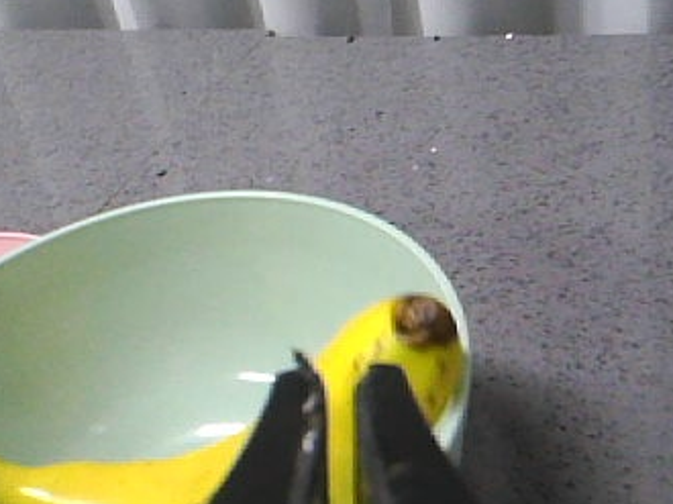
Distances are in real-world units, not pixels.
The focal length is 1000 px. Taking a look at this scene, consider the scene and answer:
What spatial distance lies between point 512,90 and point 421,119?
0.198 ft

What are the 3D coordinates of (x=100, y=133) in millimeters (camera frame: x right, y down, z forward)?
(-158, -79, 664)

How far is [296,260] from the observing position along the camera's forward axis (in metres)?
0.37

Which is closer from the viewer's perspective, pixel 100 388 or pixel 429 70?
pixel 100 388

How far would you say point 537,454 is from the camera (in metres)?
0.38

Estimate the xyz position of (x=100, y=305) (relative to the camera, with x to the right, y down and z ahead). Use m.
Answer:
(-0.091, 0.020, 0.387)

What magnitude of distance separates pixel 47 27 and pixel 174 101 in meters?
0.25

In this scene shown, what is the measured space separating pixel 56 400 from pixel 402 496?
1.037 feet

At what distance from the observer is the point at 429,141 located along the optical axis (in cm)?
57.6

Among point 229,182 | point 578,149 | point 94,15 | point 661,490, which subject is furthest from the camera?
point 94,15

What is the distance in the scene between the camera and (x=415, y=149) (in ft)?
1.87

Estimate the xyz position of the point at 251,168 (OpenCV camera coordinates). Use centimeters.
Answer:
(-5.0, -5.0, 59.0)

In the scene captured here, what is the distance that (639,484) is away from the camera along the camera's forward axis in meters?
0.36

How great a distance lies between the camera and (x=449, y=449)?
26.2 centimetres

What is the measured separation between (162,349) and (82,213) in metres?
0.22

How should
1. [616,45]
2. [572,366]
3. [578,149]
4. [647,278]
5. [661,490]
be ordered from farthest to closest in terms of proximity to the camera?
[616,45], [578,149], [647,278], [572,366], [661,490]

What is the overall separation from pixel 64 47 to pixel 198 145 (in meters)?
0.25

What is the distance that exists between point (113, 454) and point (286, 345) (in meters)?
0.08

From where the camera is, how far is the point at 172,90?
0.70 meters

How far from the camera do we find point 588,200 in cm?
50.0

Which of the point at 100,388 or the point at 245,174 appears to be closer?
the point at 100,388

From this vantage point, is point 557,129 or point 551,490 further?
point 557,129

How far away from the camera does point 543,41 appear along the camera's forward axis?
655 mm
